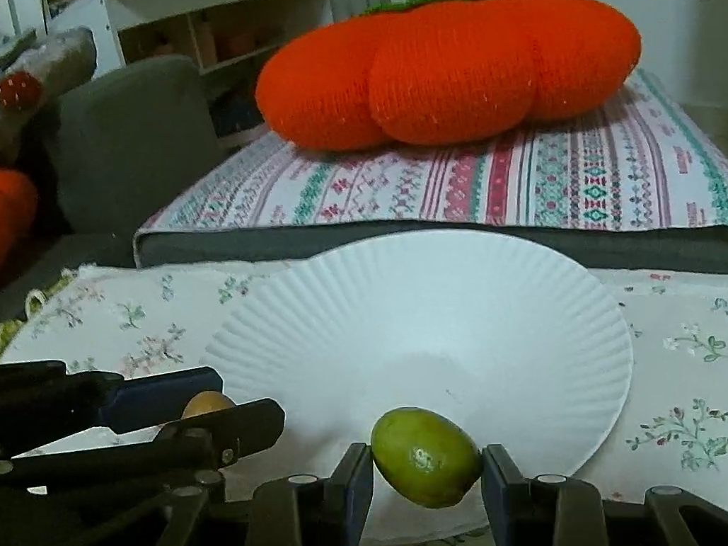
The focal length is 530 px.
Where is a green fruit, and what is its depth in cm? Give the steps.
Pixel: (424, 455)
Edges: (395, 489), (450, 421)
Span in pixels = √((450 - 395)² + (489 - 421)²) = 87 px
Real span ≈ 2.3 cm
Depth = focal length · real span / span in pixels = 530 · 2.3 / 87 = 14.0 cm
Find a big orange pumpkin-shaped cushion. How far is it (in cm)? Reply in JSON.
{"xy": [448, 72], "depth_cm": 33.0}
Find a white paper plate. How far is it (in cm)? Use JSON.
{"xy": [499, 334], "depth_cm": 28.1}
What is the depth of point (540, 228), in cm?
34.9
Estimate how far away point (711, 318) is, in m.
0.289
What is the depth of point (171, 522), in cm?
7.5
